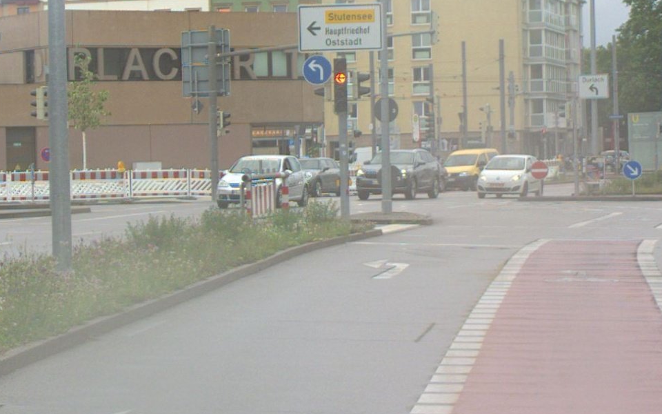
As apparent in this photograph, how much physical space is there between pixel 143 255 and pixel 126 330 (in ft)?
27.9

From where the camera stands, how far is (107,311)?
20.6 m

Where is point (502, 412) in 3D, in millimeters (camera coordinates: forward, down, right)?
(14405, 1236, 1034)

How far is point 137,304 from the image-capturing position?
70.3 ft

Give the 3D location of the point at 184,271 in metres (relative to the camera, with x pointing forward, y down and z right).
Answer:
(25.42, 0.69, -1.57)

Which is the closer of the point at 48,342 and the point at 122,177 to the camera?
the point at 48,342

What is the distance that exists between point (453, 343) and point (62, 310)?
10.7 feet

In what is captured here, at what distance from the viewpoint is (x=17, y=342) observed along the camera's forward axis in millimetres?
17508

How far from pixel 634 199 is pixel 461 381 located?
57.5m

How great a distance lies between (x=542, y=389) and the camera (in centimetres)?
1599

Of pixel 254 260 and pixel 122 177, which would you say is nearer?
pixel 254 260

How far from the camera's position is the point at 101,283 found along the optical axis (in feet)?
74.8

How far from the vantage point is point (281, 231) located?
115 ft

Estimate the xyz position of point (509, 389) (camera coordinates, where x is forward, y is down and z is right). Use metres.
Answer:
(16.12, 1.23, 1.21)

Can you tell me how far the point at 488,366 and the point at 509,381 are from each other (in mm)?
1202

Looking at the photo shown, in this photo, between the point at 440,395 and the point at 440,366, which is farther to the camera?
the point at 440,366

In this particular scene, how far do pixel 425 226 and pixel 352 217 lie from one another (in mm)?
7036

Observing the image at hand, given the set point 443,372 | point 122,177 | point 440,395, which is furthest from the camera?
point 122,177

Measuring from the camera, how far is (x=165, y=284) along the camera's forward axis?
959 inches

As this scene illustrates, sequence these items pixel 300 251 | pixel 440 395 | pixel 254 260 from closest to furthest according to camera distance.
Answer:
pixel 440 395 < pixel 254 260 < pixel 300 251

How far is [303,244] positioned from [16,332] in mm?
16557

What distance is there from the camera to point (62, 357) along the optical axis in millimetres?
17912

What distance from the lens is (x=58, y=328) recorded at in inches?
734
